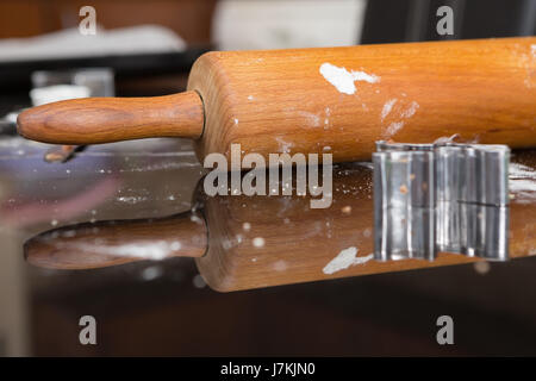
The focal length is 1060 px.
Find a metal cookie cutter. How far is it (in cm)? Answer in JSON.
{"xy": [441, 200], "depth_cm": 43.6}
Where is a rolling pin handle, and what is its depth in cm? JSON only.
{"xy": [114, 119], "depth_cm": 51.6}
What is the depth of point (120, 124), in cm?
51.8
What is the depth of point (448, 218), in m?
0.420
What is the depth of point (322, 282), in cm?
37.1
